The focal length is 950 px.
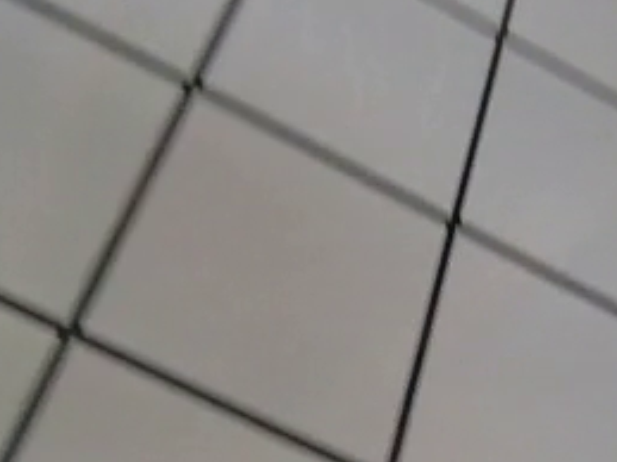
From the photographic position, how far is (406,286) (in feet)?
1.005

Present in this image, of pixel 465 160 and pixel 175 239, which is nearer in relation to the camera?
pixel 175 239

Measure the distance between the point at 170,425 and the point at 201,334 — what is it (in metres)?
0.030

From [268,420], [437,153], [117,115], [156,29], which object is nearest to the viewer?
[268,420]

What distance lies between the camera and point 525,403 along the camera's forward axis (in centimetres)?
30.3

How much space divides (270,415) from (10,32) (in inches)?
5.68

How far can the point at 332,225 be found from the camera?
1.008ft

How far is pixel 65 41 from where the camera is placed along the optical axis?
301mm

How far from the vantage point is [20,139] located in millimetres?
276

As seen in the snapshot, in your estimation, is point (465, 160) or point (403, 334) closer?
point (403, 334)

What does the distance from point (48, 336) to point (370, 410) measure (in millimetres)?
96

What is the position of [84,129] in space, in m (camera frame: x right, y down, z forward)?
(-0.069, -0.031, 0.287)

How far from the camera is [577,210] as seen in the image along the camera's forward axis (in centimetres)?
35.7

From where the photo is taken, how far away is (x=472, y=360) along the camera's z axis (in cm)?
30.2

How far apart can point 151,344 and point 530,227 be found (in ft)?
0.495

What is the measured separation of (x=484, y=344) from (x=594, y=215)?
0.270 feet

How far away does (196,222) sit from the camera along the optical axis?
286mm

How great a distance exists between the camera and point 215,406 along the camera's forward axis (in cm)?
25.8

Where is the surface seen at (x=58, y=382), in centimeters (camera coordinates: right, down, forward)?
(-6.6, 4.0, 24.3)

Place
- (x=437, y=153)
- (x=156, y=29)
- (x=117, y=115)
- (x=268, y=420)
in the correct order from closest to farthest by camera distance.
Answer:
(x=268, y=420), (x=117, y=115), (x=156, y=29), (x=437, y=153)

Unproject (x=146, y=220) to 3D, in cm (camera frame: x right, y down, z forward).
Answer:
(-4.8, -0.3, 28.0)

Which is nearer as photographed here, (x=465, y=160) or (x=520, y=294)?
(x=520, y=294)

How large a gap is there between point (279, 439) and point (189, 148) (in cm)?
9.7
